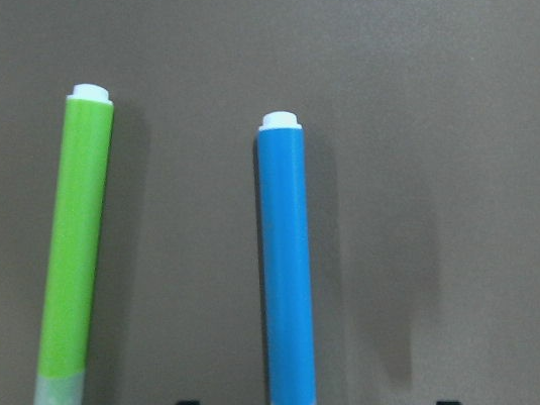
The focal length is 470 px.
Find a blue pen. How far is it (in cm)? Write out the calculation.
Location: (281, 144)
Edge pixels: (264, 259), (308, 257)
Span in the image = sqrt((308 - 264)^2 + (259 - 257)^2) = 44 px
True span ≈ 1.5 cm
Distance from the camera = focal length * true span / span in the image = 470 * 1.5 / 44 = 16.0 cm
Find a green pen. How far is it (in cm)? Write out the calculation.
Location: (88, 109)
Edge pixels: (50, 243), (95, 248)
Span in the image = sqrt((95 - 50)^2 + (248 - 243)^2) = 45 px
True span ≈ 1.4 cm
Distance from the camera = focal length * true span / span in the image = 470 * 1.4 / 45 = 14.6 cm
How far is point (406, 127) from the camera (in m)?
0.167
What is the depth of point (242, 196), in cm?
16.6
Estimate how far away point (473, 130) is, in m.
0.167
